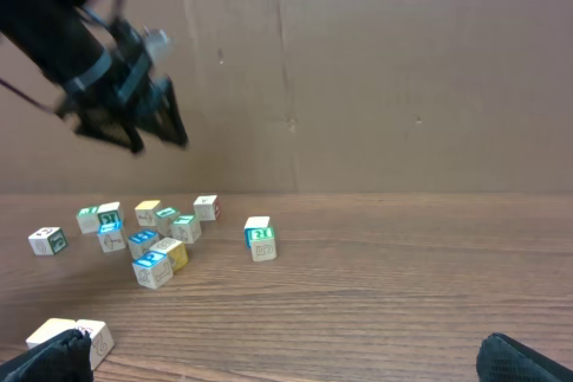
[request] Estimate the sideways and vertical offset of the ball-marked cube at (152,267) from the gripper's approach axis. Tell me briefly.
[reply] The gripper should go 16.2 centimetres left and 16.5 centimetres down.
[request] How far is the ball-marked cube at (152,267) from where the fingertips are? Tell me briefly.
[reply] About 37.3 centimetres straight-line.
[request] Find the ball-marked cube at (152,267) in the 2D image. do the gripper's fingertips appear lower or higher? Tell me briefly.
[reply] The gripper's fingertips are lower in the 2D image.
